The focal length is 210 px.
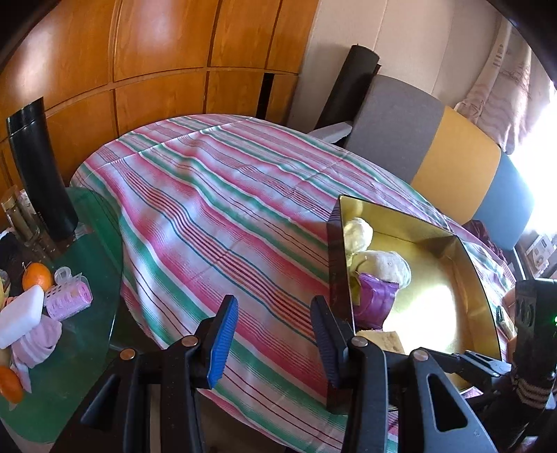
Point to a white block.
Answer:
[21, 317]

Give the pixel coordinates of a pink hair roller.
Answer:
(69, 300)

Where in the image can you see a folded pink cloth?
(38, 338)

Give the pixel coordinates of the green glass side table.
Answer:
[93, 313]

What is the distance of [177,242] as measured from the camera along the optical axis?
0.246 m

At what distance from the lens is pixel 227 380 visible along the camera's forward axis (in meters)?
0.162

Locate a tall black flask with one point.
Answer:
[41, 170]

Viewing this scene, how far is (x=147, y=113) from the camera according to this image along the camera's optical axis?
1.707 ft

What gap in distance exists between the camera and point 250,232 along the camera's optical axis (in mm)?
282

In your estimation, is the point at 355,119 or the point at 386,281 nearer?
the point at 386,281

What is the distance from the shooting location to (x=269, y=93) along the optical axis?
94.2cm

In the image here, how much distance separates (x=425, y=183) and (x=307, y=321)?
96.8 centimetres

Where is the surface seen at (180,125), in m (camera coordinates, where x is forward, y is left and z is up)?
(0.510, 0.271, 0.341)

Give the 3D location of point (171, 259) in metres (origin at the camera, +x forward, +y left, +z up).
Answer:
(0.229, 0.118, -0.018)

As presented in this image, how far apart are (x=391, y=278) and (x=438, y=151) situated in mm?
909

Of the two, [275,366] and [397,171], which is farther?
[397,171]

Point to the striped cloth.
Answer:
(208, 208)

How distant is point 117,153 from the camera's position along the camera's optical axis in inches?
14.63

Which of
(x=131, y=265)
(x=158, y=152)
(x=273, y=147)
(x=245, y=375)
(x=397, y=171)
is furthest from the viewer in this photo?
(x=397, y=171)

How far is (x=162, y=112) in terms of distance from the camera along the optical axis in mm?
568

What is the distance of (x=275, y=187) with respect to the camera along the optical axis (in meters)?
0.361

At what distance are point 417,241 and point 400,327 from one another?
0.187 meters

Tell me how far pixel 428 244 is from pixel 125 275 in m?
0.482
